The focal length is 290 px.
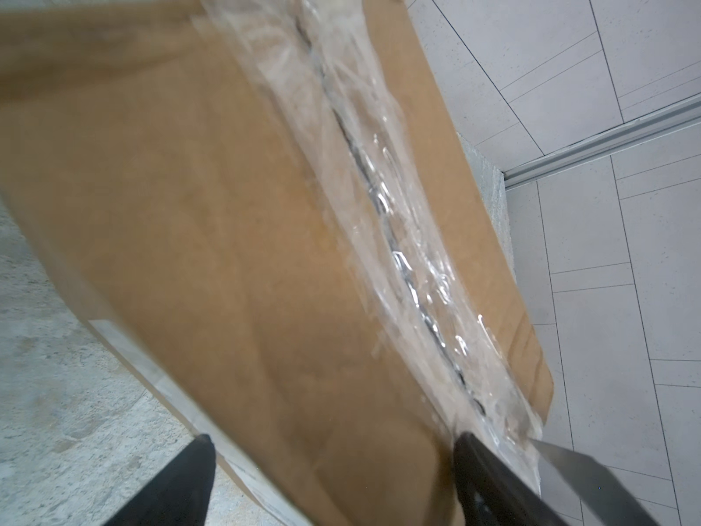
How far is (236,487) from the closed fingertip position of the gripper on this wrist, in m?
0.144

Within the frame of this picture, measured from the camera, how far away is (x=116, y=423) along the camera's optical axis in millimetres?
149

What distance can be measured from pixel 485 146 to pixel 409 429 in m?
0.664

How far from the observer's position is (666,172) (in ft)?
1.822

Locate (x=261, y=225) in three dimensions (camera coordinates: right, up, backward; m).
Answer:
(-0.022, 0.008, -0.069)

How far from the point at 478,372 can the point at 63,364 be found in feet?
0.650

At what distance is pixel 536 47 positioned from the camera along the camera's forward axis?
0.443 metres

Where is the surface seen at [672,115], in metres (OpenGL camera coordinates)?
(0.539, 0.229, -0.547)

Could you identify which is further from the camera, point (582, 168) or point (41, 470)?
point (582, 168)

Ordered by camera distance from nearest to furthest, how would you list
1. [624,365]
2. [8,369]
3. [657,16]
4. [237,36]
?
1. [237,36]
2. [8,369]
3. [657,16]
4. [624,365]

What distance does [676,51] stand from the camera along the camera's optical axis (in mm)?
456

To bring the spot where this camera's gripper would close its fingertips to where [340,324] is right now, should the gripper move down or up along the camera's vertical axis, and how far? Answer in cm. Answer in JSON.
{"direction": "up", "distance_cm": 4.0}

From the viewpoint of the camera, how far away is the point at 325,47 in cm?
8.3

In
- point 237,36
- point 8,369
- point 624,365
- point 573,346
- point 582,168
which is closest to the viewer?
point 237,36

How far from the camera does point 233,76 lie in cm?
7.0

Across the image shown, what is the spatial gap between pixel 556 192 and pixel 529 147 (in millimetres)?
113

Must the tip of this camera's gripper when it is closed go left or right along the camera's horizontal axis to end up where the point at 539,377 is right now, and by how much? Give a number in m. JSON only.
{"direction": "right", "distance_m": 0.095}

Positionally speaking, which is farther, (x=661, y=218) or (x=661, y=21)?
(x=661, y=218)

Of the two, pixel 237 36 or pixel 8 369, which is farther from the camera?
pixel 8 369

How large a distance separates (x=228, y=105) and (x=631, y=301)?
727 mm

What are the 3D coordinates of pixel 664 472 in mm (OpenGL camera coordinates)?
(504, -315, -486)

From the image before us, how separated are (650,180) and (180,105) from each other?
76.9 centimetres

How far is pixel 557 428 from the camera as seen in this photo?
59.0 centimetres

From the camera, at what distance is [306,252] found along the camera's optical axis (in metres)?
0.076

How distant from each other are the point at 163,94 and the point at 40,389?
0.163 meters

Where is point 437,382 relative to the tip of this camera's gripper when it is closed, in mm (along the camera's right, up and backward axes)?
(34, 20, -3)

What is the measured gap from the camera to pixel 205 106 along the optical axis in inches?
2.57
